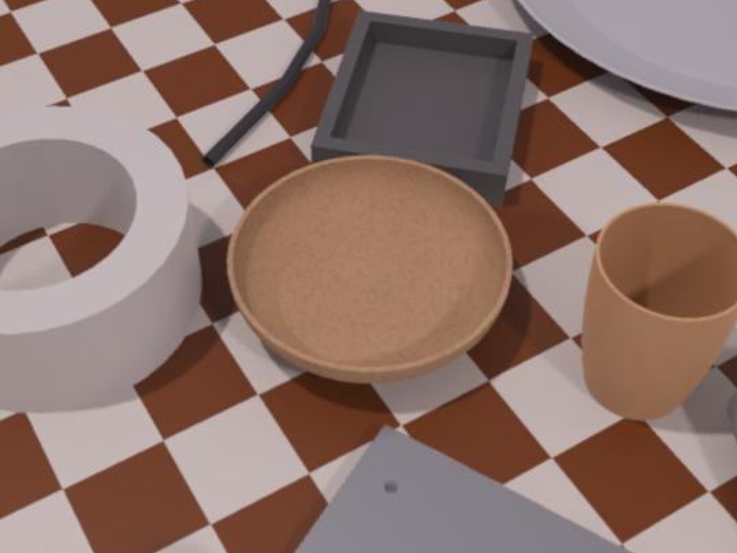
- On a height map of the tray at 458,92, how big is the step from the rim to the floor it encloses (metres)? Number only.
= 0.012
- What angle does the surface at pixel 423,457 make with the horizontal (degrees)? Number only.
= 0
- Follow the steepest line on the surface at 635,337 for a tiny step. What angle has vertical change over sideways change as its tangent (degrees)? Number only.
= 88
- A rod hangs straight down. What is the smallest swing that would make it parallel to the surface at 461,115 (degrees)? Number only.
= 90
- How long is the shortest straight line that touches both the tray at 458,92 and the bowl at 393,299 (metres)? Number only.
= 0.009
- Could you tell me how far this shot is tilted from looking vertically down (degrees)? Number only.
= 40
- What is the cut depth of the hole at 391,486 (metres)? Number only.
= 0.004
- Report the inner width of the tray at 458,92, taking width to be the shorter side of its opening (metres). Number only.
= 0.069
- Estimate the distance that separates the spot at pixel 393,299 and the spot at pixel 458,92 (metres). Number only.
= 0.123
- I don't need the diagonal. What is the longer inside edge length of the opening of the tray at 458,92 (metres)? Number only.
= 0.081
